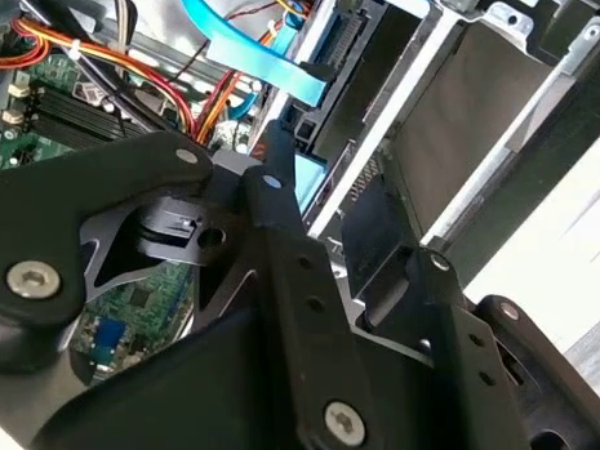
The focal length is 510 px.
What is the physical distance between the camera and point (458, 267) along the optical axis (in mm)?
210

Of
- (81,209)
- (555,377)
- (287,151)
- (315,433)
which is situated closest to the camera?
(315,433)

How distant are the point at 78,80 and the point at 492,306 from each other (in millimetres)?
300

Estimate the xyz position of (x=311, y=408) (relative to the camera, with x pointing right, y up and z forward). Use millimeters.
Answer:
(1, -23, 64)

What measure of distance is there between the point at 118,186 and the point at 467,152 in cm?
19.5

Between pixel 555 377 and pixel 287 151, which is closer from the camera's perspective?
pixel 555 377

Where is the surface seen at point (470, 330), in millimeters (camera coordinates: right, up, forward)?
(32, -20, 98)

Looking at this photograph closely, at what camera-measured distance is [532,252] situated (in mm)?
423

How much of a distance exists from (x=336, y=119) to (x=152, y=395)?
0.150 meters

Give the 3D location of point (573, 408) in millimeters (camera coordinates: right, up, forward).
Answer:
(51, -34, 97)

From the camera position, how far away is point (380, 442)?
0.215 ft

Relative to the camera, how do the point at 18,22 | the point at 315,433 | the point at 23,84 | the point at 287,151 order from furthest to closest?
the point at 23,84 → the point at 18,22 → the point at 287,151 → the point at 315,433

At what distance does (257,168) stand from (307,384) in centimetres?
6.4

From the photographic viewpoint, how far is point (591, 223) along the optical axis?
407 millimetres

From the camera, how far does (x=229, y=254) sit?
11.2cm

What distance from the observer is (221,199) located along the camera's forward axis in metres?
0.109

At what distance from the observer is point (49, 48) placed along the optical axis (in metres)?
0.283

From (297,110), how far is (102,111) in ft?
0.612

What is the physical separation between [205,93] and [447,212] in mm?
205

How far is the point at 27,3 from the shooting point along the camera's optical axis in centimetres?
21.4

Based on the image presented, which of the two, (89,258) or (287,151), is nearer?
(89,258)

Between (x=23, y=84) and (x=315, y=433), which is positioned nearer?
(x=315, y=433)

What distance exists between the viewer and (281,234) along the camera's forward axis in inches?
3.84
